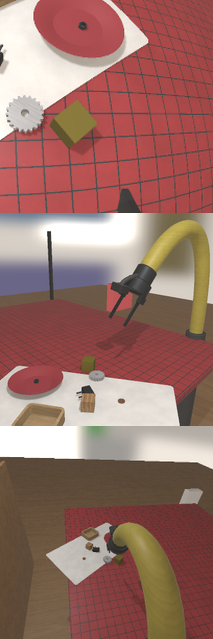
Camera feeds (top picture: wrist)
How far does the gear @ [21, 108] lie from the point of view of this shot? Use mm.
about 236 mm
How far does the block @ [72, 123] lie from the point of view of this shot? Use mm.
about 231 mm
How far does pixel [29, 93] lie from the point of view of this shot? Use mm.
about 258 mm
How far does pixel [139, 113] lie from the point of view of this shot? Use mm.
about 319 mm
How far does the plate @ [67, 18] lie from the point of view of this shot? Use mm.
about 321 mm
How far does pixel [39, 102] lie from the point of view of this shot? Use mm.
about 248 mm
